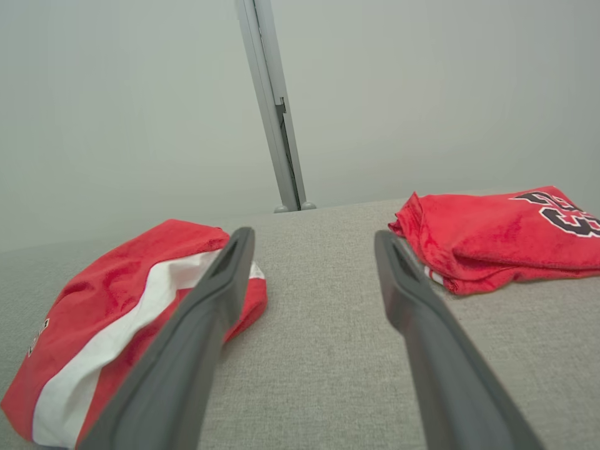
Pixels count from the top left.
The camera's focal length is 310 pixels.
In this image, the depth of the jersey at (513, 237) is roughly 268 mm.
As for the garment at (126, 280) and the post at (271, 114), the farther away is the post.
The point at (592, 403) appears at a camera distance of 169 mm.
